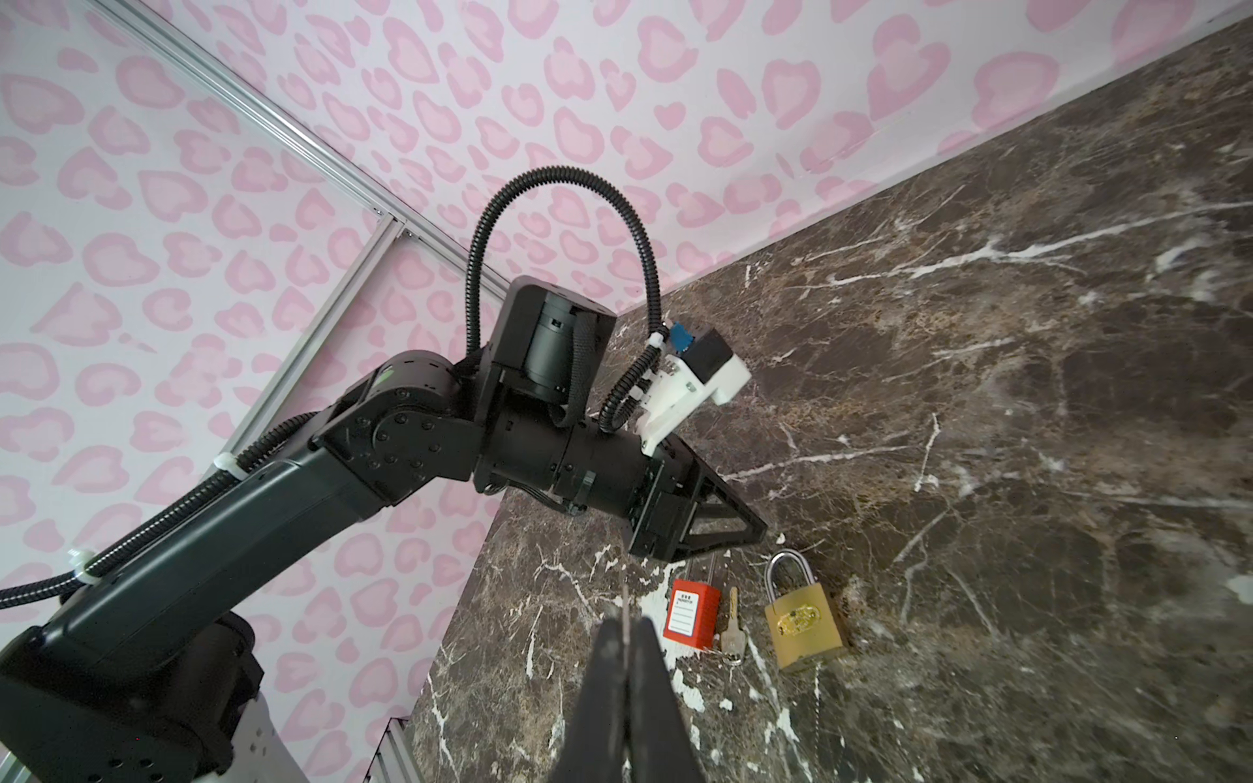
Width-wise, the brass padlock comes in at 4.4 cm.
Comparing how far the brass padlock and the small key seen at <733, 640> are from the camera, the nearer is the brass padlock.
Measured along its longest side, the brass padlock is about 7.6 cm.
